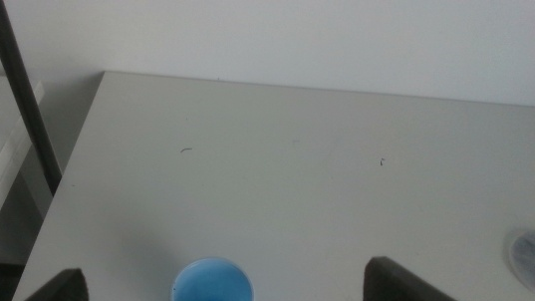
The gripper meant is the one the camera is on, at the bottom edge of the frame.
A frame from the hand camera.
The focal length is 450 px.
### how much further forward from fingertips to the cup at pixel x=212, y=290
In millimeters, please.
274 millimeters.

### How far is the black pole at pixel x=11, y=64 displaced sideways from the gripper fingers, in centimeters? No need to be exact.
21 centimeters left.

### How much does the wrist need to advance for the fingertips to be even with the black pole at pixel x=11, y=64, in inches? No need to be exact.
15 inches.

